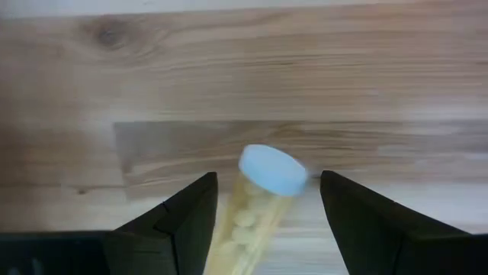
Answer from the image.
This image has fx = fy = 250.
In which direction and by how much should the end effector translate sideways to align with the yellowish bottle at (273, 176)? Reply in plain English.
=> With respect to the gripper tips, the lateral displacement of the yellowish bottle at (273, 176) is 0.002 meters to the right.
